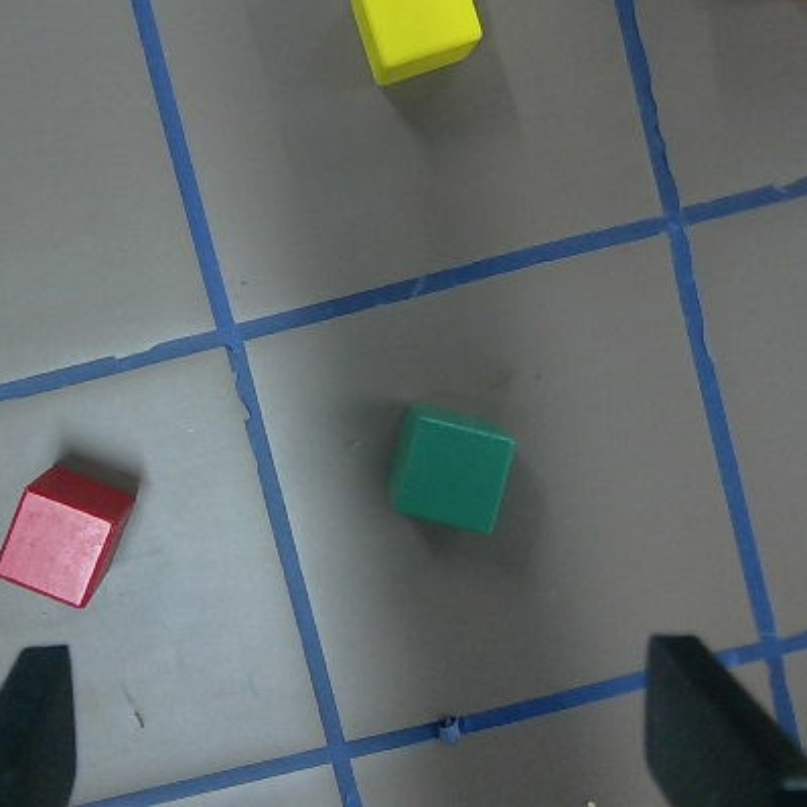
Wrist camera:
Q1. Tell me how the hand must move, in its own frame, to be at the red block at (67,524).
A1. Move 5 in left, 3 in down and 11 in forward.

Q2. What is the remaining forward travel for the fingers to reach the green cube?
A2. The green cube is 11 in ahead.

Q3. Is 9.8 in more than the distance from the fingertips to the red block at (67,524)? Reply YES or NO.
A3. NO

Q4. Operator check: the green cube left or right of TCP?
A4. Confirmed: right.

